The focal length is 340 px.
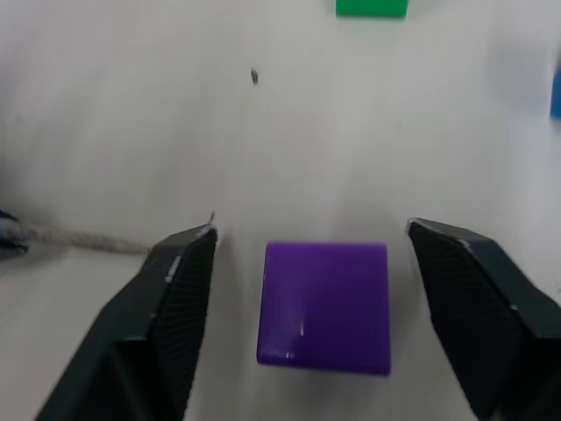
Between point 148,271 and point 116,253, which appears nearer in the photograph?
point 148,271

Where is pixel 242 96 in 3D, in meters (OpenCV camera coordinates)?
(-0.015, -0.045, 0.139)

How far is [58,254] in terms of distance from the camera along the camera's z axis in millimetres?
112

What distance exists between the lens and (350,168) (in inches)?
4.68

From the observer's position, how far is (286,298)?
0.085 meters

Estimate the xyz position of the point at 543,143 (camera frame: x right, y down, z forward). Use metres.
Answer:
(0.088, -0.021, 0.113)

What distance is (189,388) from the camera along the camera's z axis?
7.5 cm

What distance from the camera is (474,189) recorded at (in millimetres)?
109

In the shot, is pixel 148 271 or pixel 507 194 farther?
pixel 507 194

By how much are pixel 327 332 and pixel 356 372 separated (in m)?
0.010

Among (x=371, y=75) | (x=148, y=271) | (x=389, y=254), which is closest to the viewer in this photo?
(x=148, y=271)

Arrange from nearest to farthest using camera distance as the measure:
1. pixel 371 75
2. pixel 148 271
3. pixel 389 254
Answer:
pixel 148 271, pixel 389 254, pixel 371 75

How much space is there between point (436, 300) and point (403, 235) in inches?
1.04

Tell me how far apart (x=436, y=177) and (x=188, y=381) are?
9.4cm

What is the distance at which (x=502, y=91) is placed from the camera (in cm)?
12.2

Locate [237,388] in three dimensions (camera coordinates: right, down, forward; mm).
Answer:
(-12, 49, 92)

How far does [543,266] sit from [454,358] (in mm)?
45

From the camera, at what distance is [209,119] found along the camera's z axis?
0.137m

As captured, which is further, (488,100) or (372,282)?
(488,100)

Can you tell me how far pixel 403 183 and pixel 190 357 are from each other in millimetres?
83

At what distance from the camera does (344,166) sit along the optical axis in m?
0.120

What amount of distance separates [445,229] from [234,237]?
0.064 meters

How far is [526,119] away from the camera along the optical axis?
0.117 metres
